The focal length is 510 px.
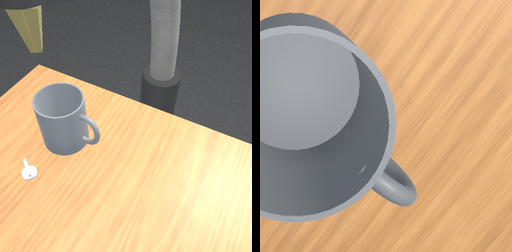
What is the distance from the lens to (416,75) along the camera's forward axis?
1.050ft

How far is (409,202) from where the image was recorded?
25.1cm

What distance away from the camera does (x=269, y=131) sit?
1.011 ft

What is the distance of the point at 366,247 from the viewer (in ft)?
1.13

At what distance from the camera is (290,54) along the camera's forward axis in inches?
11.76

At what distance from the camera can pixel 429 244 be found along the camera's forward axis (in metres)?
0.35

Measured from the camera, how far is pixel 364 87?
29.0cm

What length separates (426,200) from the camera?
0.34 m
